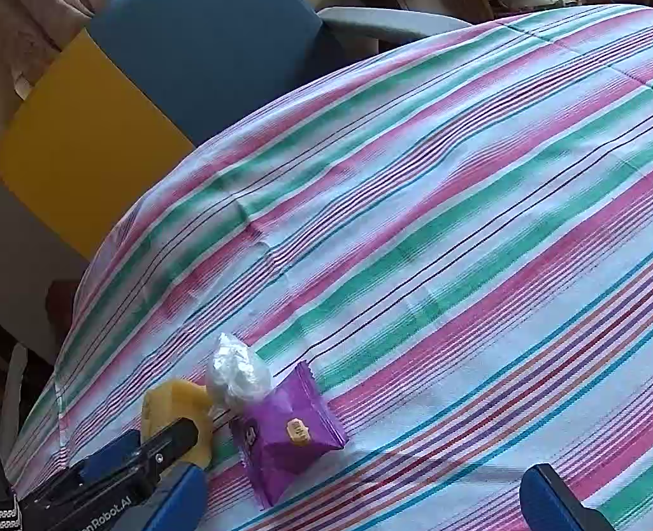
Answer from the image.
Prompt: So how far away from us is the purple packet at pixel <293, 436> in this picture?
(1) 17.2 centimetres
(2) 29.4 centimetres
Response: 1

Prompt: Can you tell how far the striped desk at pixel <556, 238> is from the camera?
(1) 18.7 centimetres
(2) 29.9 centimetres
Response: 1

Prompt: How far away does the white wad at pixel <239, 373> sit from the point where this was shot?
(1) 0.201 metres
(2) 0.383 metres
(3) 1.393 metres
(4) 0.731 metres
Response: 1

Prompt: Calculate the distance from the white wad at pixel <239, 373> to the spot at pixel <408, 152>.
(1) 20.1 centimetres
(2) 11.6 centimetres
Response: 1

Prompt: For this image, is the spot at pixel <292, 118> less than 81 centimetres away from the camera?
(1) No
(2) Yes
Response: 2

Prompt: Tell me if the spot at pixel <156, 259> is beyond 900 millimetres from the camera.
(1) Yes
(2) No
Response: 2

